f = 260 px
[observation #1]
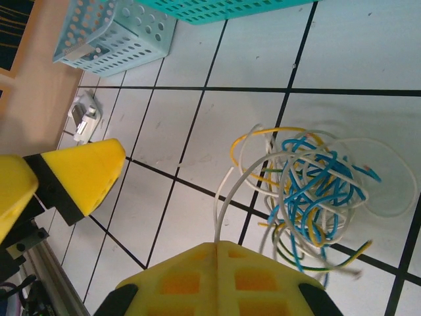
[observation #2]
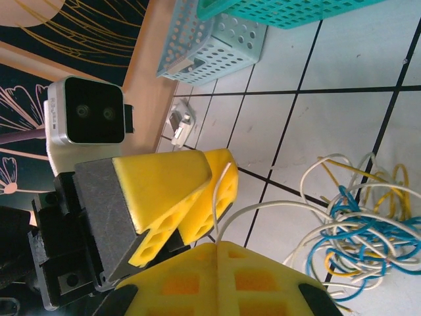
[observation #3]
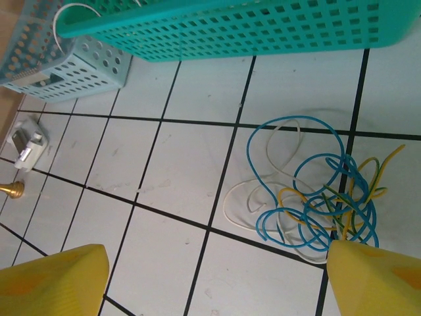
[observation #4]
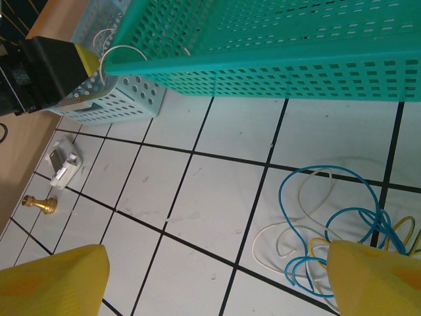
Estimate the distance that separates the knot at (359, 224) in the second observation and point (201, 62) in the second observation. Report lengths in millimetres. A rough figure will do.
304
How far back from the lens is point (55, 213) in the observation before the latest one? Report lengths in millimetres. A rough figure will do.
357
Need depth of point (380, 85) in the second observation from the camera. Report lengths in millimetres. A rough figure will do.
201
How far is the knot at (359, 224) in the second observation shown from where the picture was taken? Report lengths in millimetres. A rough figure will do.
161
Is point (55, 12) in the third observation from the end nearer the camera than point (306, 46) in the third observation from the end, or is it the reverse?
point (306, 46) in the third observation from the end
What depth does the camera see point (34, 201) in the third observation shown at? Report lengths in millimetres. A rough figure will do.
393
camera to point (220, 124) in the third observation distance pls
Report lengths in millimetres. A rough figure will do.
260
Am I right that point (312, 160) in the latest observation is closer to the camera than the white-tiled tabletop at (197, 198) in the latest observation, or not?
yes
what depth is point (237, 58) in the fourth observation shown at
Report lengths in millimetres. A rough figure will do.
182
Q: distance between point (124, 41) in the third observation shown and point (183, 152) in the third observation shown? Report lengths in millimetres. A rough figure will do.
136
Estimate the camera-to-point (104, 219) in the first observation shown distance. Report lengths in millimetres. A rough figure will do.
352
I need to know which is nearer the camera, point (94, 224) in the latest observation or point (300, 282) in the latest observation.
point (300, 282) in the latest observation
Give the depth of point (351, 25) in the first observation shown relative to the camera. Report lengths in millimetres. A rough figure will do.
184
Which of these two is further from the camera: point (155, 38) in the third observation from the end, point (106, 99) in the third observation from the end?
point (155, 38) in the third observation from the end
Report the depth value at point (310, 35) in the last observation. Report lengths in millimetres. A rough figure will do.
283
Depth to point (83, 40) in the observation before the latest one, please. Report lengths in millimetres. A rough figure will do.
296
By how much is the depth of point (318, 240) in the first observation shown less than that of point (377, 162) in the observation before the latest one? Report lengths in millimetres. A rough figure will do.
24
